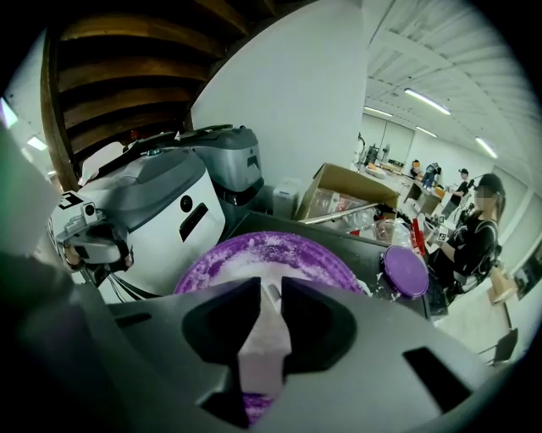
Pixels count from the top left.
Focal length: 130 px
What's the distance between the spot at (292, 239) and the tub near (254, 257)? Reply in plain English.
The distance of the spot at (292, 239) from the tub near (254, 257) is about 58 millimetres.
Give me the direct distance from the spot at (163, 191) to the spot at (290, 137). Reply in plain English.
The actual distance between the spot at (163, 191) and the spot at (290, 137) is close to 1074 millimetres.
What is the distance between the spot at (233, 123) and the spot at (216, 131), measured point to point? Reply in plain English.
In the real scene, the spot at (233, 123) and the spot at (216, 131) are separated by 457 millimetres, point to point.
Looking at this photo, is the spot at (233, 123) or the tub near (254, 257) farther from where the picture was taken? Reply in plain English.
Comparing the spot at (233, 123) with the tub near (254, 257), the object at greater depth is the spot at (233, 123).
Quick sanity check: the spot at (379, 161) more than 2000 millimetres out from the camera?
Yes
